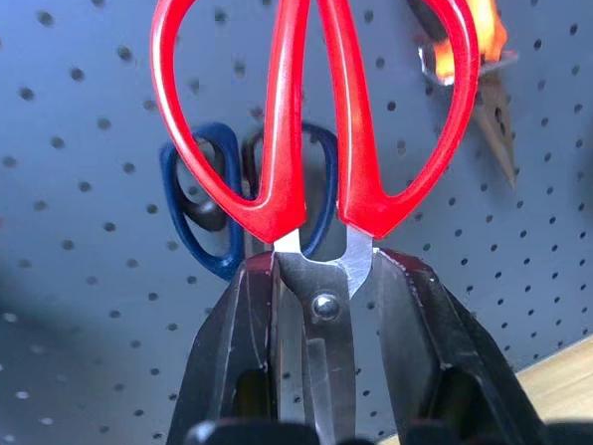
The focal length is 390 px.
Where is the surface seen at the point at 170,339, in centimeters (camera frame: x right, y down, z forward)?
(-7.8, 7.3, 24.2)

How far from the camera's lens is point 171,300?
233mm

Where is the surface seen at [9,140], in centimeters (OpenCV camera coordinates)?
(-13.7, -3.9, 18.6)

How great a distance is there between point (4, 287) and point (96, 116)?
0.355 ft

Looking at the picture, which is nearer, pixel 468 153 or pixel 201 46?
pixel 201 46

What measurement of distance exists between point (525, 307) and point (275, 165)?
0.944 feet

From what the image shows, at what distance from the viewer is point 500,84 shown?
0.228 m

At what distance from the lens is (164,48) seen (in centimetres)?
9.4

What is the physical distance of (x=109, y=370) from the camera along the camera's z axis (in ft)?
0.796

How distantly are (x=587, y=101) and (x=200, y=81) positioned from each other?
0.238 meters

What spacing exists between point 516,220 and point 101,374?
0.292 meters

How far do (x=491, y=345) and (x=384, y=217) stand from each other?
0.040m

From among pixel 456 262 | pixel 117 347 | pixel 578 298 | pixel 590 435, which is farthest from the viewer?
pixel 578 298

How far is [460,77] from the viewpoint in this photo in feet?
0.323

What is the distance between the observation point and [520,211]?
26.7 centimetres

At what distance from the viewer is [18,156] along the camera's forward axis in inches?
7.43

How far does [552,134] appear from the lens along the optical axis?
0.823 ft

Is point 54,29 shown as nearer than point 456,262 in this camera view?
Yes

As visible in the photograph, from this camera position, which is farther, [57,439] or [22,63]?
[57,439]

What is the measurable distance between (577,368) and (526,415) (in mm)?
322

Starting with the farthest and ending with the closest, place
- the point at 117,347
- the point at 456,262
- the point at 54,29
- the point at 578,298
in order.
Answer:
the point at 578,298, the point at 456,262, the point at 117,347, the point at 54,29

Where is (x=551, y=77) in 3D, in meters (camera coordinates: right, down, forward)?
(0.154, -0.088, 0.236)

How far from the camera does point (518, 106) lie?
0.779 feet
